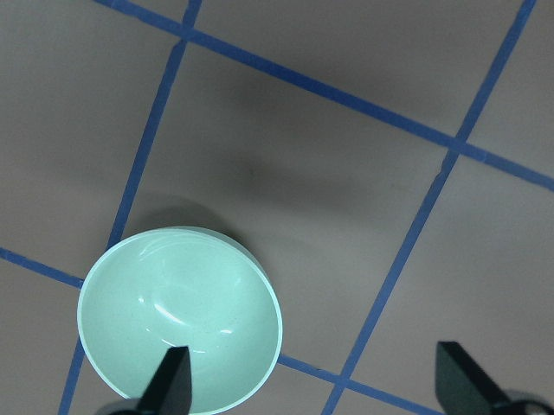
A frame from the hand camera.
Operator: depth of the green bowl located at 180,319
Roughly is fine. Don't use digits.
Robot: thirty-five centimetres
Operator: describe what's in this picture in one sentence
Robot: A pale mint-green round dish sits on a grey surface crossed by dark blue lines, with two black gripper fingertips at the bottom edge.
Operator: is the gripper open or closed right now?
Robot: It's open, with the two fingers well apart.
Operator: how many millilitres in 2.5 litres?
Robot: 2500 ml
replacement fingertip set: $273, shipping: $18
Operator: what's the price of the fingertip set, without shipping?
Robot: $273
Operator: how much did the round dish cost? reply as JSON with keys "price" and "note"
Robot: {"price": null, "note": "can't tell the price from the photo"}
